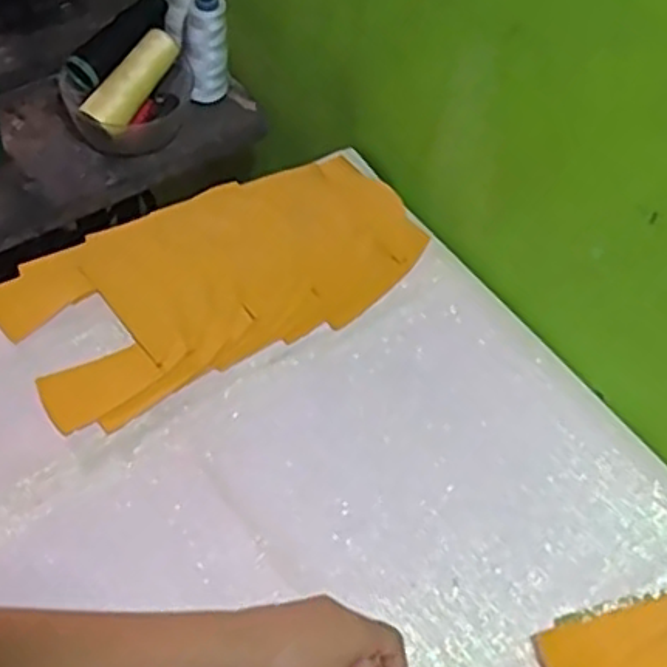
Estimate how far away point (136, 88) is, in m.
0.795
